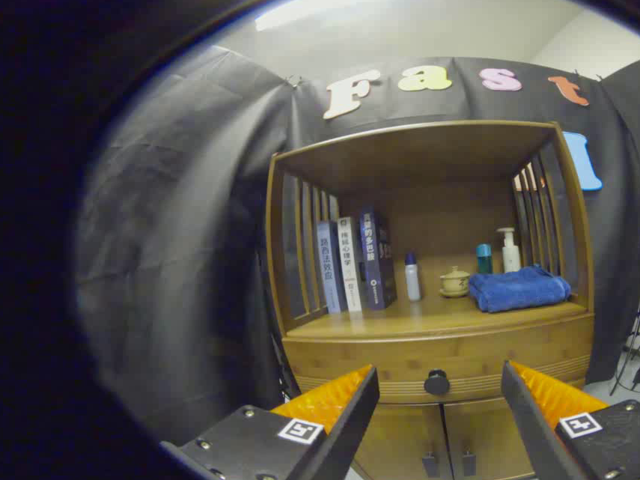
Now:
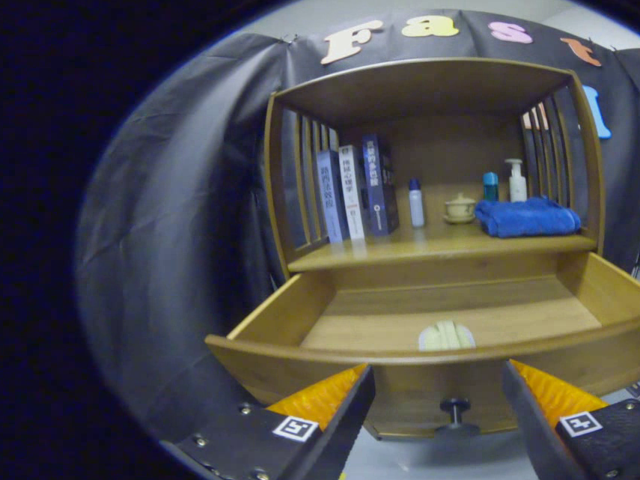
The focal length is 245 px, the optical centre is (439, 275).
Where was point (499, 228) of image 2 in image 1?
[489, 304]
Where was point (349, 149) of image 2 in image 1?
[347, 221]
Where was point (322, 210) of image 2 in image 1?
[322, 281]
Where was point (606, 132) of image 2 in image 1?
[597, 183]
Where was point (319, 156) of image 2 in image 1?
[318, 226]
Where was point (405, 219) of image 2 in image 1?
[402, 291]
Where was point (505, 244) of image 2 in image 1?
[495, 319]
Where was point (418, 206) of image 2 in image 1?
[413, 280]
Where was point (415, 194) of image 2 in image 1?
[411, 268]
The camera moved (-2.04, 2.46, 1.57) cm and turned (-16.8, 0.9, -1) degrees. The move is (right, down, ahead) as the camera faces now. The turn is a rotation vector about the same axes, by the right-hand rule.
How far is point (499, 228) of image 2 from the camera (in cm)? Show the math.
Match in image 1: (489, 304)
Lens distortion: too large to triangulate
Estimated depth ≈ 40.3 cm
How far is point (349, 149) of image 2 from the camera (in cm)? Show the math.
Match in image 1: (347, 221)
Lens distortion: too large to triangulate
Estimated depth ≈ 45.0 cm
